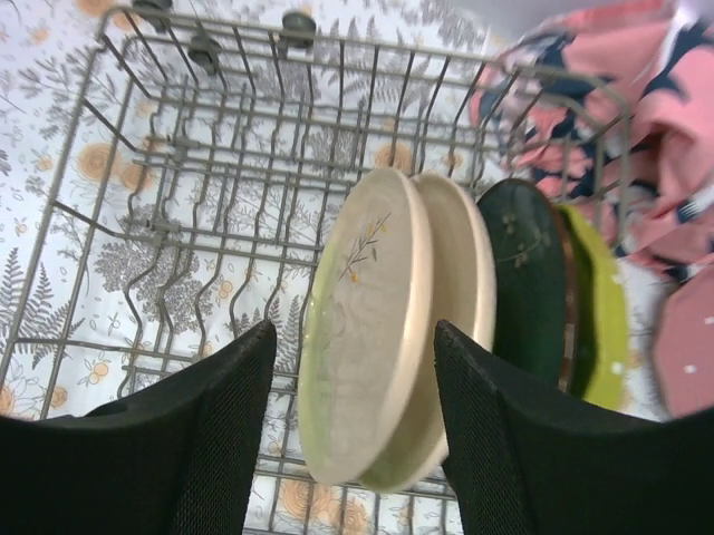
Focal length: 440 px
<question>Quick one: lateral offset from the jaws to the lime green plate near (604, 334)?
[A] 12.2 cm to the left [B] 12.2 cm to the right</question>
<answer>B</answer>
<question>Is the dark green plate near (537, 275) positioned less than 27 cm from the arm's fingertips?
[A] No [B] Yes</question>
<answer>B</answer>
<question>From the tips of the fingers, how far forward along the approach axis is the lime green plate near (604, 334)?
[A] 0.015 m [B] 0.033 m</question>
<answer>B</answer>
